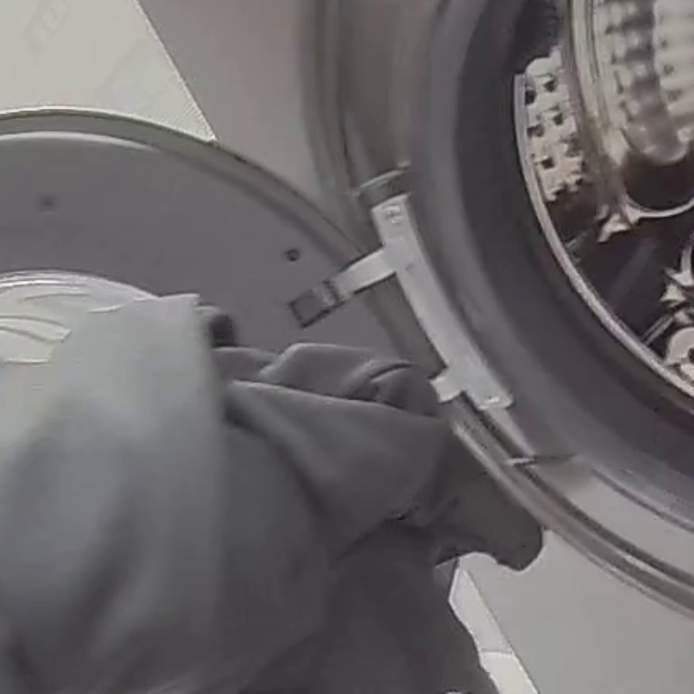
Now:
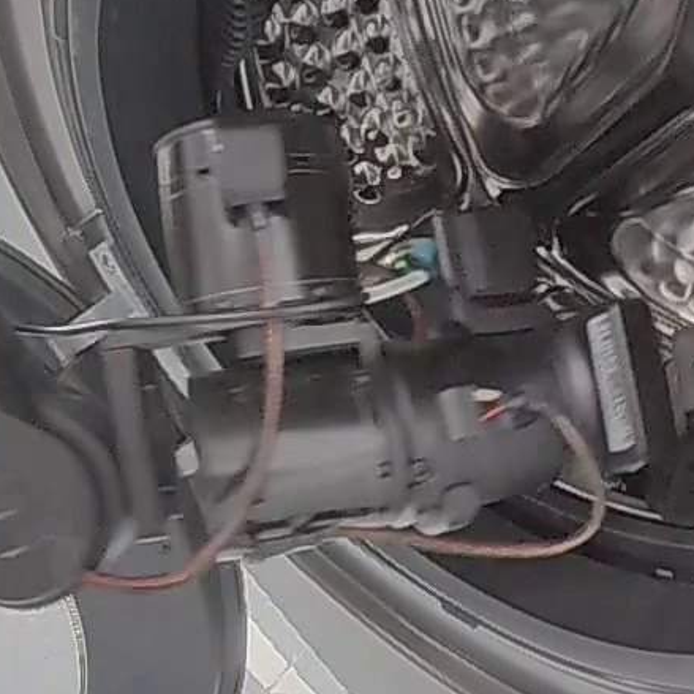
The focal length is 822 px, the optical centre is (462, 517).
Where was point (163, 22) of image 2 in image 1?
[510, 18]
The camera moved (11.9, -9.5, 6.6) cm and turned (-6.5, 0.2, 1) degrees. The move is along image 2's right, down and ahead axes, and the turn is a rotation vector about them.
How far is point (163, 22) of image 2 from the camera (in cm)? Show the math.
Same point in image 1: (510, 18)
Lens distortion: too large to triangulate
Estimated depth: about 24.5 cm
